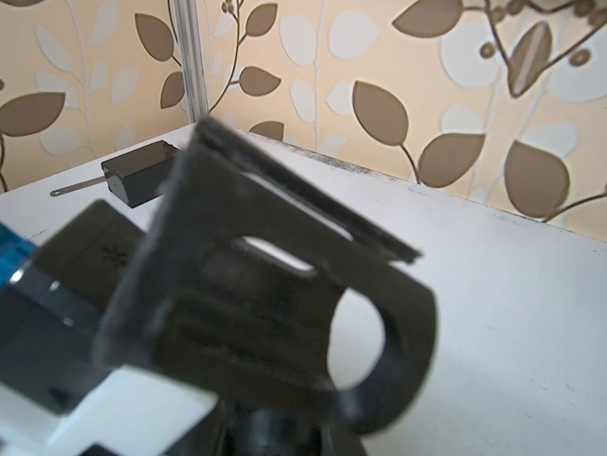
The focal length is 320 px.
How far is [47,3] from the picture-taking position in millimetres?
436

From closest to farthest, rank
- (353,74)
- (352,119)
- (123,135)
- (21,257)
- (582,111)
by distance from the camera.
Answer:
(21,257) < (582,111) < (353,74) < (352,119) < (123,135)

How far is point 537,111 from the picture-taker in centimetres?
41.6

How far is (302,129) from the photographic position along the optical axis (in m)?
0.590

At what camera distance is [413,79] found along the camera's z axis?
45.7cm

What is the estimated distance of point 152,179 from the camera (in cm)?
42.8

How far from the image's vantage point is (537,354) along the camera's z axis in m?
0.288

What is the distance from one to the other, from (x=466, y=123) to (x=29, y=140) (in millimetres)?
681

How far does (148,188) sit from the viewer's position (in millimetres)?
427

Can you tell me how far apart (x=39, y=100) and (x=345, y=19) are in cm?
50.9

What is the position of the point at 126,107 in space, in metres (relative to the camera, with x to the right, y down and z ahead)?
(-0.358, -0.227, 0.592)

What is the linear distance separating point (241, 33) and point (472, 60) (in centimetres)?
38.9

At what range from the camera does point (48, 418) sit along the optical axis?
6.6cm

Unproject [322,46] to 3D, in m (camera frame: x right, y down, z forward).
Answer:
(0.029, -0.271, 0.503)

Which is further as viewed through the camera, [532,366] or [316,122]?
[316,122]

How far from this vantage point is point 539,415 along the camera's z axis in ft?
0.817

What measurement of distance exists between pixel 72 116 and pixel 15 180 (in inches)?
5.49

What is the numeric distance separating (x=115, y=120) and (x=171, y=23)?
0.221 meters

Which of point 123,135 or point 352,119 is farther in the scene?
point 123,135

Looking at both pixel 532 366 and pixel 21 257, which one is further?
pixel 532 366

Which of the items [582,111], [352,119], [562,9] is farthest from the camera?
[352,119]

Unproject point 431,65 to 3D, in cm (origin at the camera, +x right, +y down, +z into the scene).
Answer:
(16.9, -20.3, 43.9)

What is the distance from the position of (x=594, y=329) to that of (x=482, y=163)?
0.227 meters
